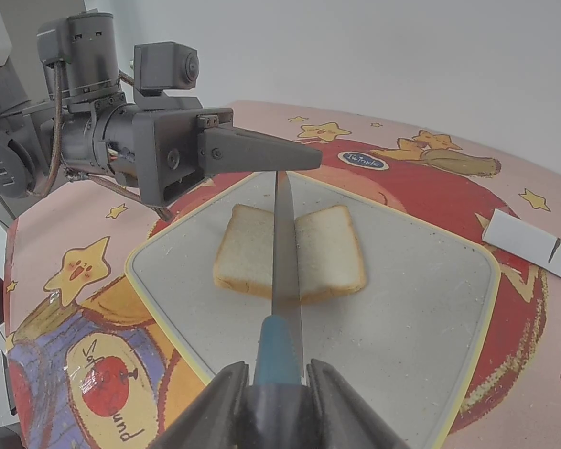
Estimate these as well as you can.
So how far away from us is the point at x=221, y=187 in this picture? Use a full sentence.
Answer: The point at x=221, y=187 has a depth from the camera of 279 mm.
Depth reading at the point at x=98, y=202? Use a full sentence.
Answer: The range from the camera to the point at x=98, y=202 is 302 mm.
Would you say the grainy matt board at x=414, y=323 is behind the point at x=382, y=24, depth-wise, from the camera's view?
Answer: nope
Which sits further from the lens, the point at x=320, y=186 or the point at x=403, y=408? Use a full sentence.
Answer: Of the point at x=403, y=408 and the point at x=320, y=186, the more remote from the camera is the point at x=320, y=186.
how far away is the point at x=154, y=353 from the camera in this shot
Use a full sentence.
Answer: Measured from the camera, the point at x=154, y=353 is 137 mm away.
